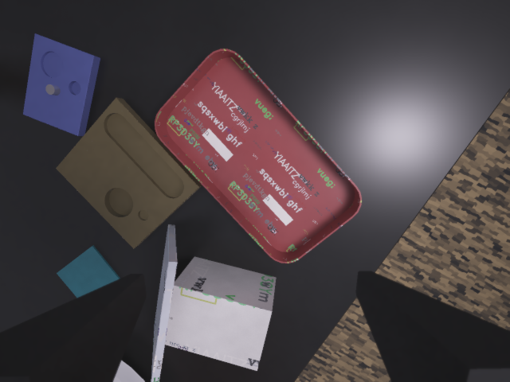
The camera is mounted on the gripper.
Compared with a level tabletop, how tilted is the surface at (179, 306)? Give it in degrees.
0

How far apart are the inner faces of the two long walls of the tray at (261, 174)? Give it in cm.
11.5

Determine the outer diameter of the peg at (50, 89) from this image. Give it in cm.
1.1

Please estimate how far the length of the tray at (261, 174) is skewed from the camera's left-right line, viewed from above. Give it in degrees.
47

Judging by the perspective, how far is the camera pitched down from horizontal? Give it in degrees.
76

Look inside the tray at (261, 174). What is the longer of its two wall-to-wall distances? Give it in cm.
21.2

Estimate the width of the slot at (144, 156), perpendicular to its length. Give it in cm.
2.9

